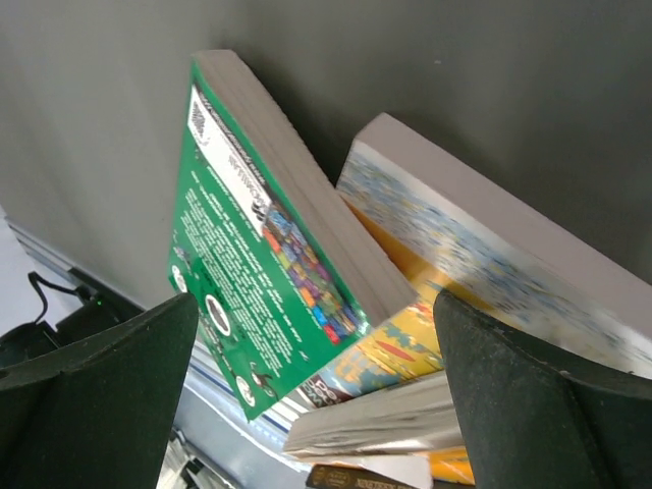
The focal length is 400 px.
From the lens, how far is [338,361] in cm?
21.3

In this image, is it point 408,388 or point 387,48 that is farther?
point 408,388

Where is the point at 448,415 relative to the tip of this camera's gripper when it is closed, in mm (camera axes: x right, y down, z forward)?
(51, 44, 3)

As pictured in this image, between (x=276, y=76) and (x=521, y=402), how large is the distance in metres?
0.142

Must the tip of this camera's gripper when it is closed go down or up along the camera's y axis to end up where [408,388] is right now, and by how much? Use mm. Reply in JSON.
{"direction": "down", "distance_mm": 44}

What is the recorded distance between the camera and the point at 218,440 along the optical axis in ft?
1.994

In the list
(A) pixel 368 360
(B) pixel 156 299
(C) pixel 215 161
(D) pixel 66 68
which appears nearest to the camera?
(C) pixel 215 161

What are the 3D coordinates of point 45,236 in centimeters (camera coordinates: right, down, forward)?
(-39.4, -1.6, 55.4)

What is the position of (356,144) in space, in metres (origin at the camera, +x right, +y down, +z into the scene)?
(0.010, -0.034, 0.129)

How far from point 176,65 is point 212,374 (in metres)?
0.347

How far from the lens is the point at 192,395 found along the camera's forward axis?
550mm

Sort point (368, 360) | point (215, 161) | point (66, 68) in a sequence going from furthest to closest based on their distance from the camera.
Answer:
point (66, 68) → point (368, 360) → point (215, 161)

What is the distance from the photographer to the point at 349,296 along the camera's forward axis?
0.429ft

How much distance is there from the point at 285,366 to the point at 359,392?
0.051 m

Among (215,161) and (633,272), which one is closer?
(633,272)

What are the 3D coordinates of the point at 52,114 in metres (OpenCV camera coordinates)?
(-0.216, -0.105, 0.311)

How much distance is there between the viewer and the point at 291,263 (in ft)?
0.502

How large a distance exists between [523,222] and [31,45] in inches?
12.81

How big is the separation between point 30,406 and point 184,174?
157 mm

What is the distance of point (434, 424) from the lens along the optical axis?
15.6 centimetres

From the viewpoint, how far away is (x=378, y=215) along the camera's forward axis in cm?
14.0

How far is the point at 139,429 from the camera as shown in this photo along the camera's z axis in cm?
10.2

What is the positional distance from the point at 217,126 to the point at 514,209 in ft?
0.375

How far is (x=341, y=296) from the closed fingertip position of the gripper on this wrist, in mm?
18

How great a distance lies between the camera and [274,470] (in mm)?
509

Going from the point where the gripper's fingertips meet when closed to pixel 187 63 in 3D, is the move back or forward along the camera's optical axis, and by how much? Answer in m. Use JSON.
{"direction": "forward", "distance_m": 0.039}
